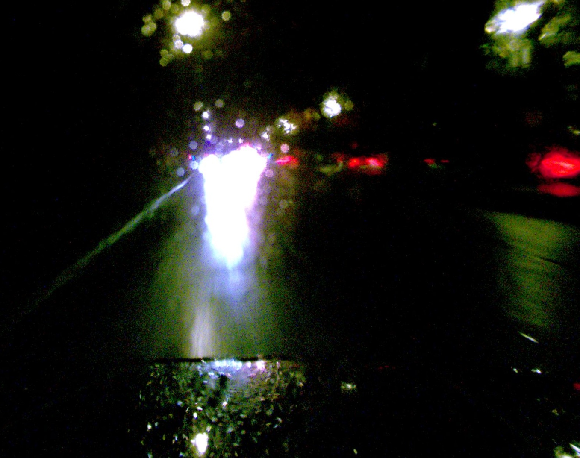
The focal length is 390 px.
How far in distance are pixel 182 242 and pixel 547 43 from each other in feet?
136

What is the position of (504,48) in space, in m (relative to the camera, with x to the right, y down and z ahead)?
(21.13, -18.22, 41.40)

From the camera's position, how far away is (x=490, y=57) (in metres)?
43.6

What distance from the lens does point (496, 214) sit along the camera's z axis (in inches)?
424

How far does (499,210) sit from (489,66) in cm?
4007

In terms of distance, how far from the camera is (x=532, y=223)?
9.68 meters

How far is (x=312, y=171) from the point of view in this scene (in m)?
32.1

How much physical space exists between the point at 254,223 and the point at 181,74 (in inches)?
562

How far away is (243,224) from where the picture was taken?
9761 mm

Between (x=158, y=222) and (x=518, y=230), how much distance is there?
808cm

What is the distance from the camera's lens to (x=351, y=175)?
24742mm

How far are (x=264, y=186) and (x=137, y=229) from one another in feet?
40.1

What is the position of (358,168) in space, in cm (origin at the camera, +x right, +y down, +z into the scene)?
(581, -540, 3594)

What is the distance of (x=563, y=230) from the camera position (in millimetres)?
8984

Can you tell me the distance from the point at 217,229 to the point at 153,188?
41.3 ft

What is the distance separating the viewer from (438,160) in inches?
1391

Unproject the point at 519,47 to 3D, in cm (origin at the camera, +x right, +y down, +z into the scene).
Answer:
(2148, -1738, 3956)

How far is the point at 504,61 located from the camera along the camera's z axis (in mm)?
41477
